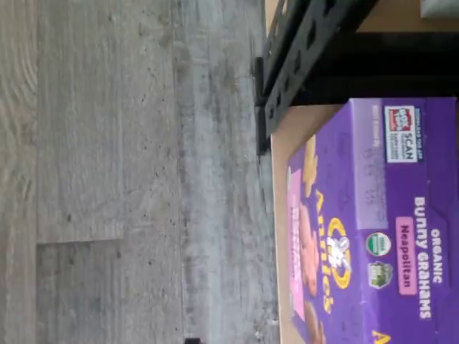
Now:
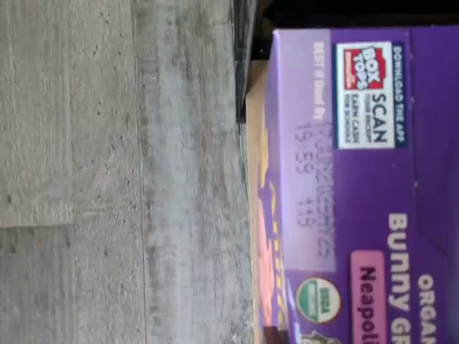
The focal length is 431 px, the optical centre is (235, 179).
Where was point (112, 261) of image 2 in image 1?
[155, 270]
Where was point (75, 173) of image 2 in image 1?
[125, 197]
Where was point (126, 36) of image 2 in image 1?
[168, 86]
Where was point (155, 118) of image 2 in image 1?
[192, 152]
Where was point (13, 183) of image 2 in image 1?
[73, 204]
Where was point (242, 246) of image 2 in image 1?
[262, 256]
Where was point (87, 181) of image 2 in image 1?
[135, 203]
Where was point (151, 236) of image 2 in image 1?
[187, 249]
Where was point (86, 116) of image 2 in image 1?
[135, 150]
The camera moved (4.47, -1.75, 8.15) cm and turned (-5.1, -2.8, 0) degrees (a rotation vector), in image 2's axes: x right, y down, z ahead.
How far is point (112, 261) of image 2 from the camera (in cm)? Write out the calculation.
Same point in image 1: (155, 270)
Lens distortion: small
Without the rotation = (155, 270) rotated by (5.1, 2.8, 0) degrees = (178, 230)
Shift in x = 178 - 112 = 66 px
Pixels from centre = 178 - 235 = -57 px
Depth = (focal length · move right - pixels from centre · move ahead) / shift = (431 · 4.47 - (-57) · 8.15) / 66 = (1926.57 - (-464.55)) / 66 = 2391.12 / 66 = 36.2 cm
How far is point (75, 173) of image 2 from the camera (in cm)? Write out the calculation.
Same point in image 1: (125, 197)
Lens distortion: small
Without the rotation = (125, 197) rotated by (5.1, 2.8, 0) degrees = (147, 159)
Shift in x = 147 - 75 = 72 px
Pixels from centre = 147 - 235 = -88 px
Depth = (focal length · move right - pixels from centre · move ahead) / shift = (431 · 4.47 - (-88) · 8.15) / 72 = (1926.57 - (-717.2)) / 72 = 2643.77 / 72 = 36.7 cm
